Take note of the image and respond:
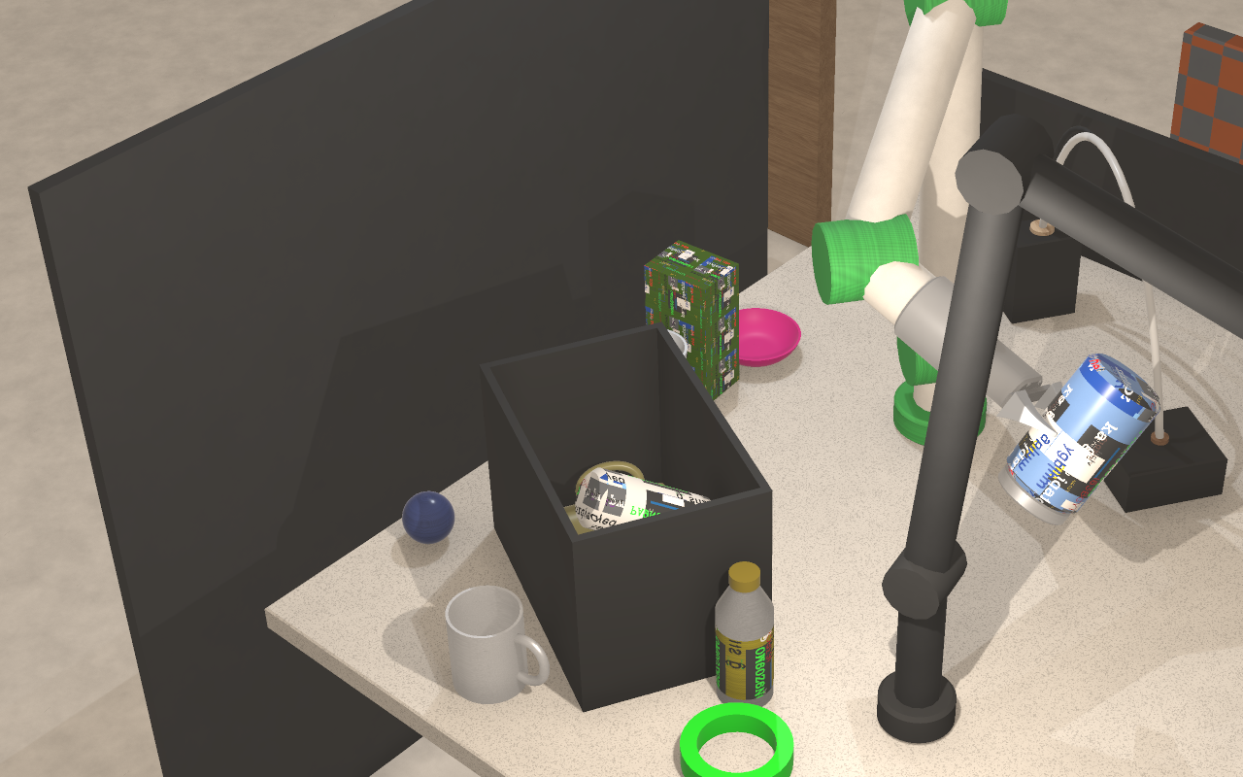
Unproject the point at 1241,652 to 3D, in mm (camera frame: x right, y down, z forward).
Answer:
(618, 263, 2198)

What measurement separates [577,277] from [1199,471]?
2.948 feet

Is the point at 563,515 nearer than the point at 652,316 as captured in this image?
Yes

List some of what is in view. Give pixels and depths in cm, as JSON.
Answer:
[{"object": "box", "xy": [698, 309], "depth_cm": 247.5}]

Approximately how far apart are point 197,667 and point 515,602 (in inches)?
25.10

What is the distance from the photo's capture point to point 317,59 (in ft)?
7.876

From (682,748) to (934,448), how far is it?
1.313 feet

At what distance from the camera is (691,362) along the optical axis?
2528 mm

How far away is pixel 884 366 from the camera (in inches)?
102.44

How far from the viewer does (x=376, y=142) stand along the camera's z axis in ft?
8.269

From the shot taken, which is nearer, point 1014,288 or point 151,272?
point 151,272

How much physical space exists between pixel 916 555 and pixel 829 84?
6.379ft

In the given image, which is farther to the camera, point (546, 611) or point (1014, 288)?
point (1014, 288)

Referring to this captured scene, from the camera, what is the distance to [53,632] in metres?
3.252

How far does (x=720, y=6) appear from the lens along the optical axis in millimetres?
2901

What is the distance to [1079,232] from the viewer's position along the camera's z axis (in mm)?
1715

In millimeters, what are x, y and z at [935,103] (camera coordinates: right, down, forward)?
(308, -280, 2164)

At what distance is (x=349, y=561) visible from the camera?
7.728 ft
